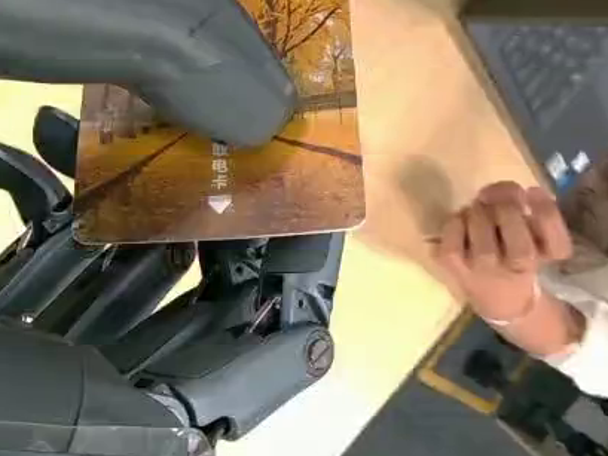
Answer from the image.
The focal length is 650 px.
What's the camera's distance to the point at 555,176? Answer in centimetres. ~54.4 cm
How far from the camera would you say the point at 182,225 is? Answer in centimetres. ~11.7 cm
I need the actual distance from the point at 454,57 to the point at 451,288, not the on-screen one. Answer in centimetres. ~21.6 cm
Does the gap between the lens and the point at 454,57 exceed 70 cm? no
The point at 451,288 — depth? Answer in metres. ~0.564 m
